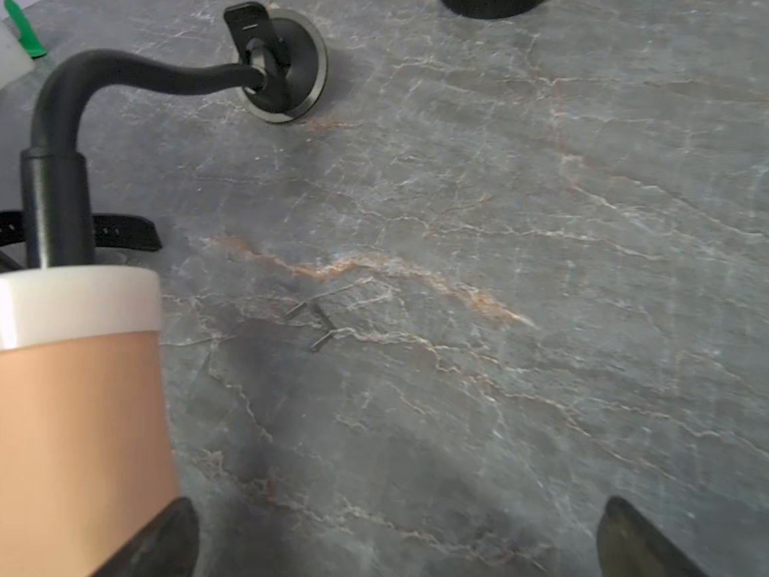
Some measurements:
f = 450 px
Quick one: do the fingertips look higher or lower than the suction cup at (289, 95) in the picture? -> lower
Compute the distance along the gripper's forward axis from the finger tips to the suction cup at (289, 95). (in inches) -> around 10 inches
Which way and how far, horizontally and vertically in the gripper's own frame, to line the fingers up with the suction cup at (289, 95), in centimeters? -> left: 7 centimeters, up: 5 centimeters
